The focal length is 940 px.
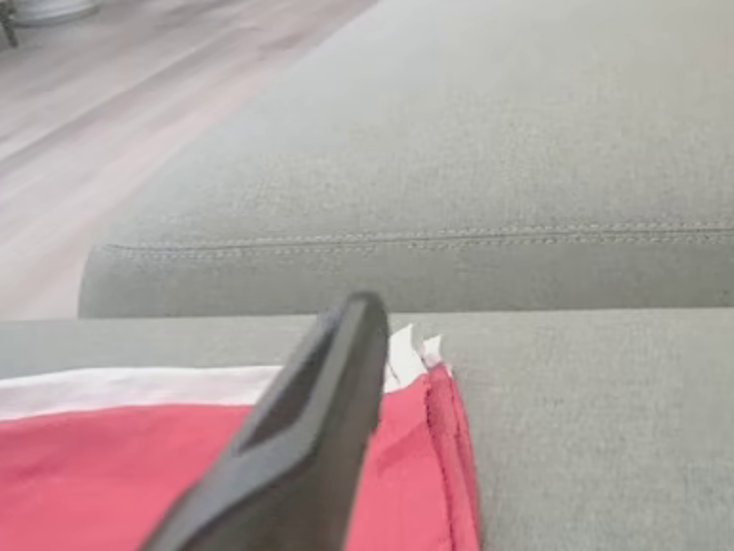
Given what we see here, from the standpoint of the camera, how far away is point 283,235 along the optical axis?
1.981ft

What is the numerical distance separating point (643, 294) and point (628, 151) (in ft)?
0.33

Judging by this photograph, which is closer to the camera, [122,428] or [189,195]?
[122,428]

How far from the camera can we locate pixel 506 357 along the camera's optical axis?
35.0 cm

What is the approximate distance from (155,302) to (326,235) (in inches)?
4.69

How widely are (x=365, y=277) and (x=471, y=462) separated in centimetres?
30.6

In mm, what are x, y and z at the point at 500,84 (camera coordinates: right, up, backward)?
(97, 140, -684)

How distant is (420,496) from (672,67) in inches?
20.20

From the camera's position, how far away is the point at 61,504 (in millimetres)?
292

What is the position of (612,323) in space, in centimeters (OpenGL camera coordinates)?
(9.8, -2.0, -36.7)

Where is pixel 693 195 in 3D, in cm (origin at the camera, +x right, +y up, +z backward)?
(18.7, 4.6, -52.0)

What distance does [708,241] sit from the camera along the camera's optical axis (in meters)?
0.50

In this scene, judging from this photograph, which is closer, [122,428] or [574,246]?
[122,428]

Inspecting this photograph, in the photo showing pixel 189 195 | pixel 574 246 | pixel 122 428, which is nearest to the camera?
pixel 122 428

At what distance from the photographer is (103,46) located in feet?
9.91

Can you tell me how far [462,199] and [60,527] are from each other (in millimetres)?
341

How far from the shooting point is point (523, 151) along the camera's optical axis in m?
0.59

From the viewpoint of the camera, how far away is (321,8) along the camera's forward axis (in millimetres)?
3026

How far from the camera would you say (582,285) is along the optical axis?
20.71 inches

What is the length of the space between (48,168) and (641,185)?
1645mm

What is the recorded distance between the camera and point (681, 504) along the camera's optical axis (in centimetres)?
25.1

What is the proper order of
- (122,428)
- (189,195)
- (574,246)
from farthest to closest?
(189,195) → (574,246) → (122,428)
